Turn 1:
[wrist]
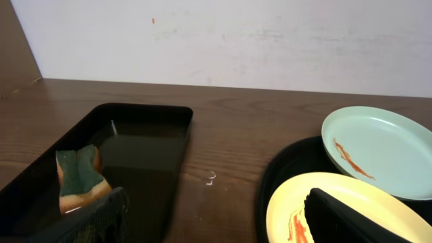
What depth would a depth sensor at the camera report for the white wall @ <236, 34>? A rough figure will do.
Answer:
533 millimeters
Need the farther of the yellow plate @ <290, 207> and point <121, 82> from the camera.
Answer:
point <121, 82>
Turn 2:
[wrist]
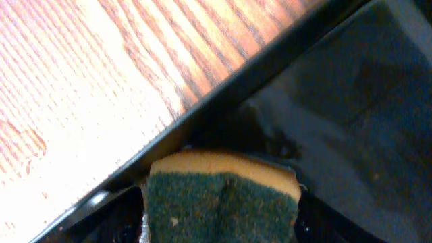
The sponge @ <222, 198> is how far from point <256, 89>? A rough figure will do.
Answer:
49 millimeters
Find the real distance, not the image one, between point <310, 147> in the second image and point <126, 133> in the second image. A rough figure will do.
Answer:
86 millimeters
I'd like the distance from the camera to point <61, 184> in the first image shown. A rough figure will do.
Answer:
275 millimeters
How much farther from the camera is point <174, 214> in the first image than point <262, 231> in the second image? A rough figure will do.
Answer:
196 millimeters
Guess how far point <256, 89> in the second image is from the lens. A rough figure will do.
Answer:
98 millimeters
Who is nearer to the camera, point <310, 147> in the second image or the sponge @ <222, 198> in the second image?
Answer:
the sponge @ <222, 198> in the second image
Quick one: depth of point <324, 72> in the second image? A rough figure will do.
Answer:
95 millimeters
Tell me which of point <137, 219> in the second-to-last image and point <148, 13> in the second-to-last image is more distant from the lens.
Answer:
point <148, 13> in the second-to-last image
